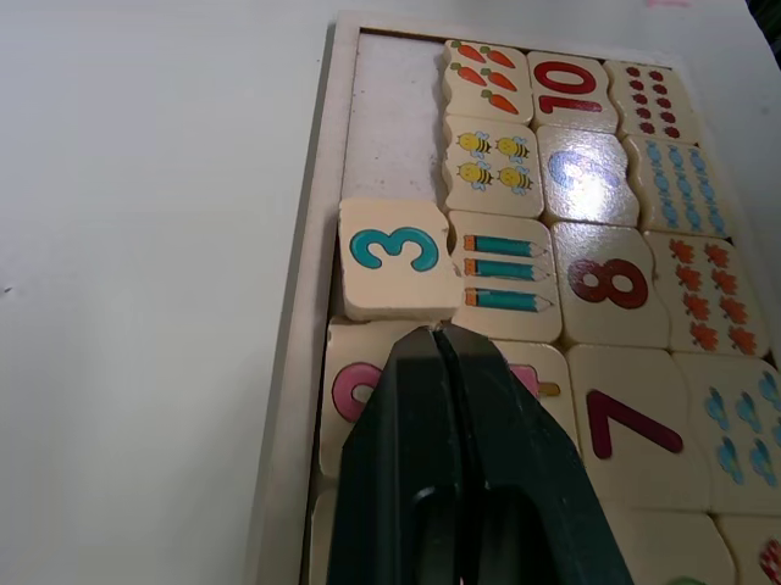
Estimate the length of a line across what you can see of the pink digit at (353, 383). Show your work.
Physical size ≈ 1.2 cm
Edges: (339, 412), (365, 363)
Size in the image = √((365 - 339)² + (412 - 363)²) = 55 px
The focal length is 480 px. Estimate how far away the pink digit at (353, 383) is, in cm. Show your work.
Distance from the camera = focal length × physical size / size in the image = 480 × 1.2 / 55 = 10.5 cm
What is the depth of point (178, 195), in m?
0.125
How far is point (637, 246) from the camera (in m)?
0.133
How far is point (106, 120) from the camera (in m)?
0.135
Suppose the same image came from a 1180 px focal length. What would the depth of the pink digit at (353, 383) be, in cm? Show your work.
Distance from the camera = focal length × physical size / size in the image = 1180 × 1.2 / 55 = 25.7 cm
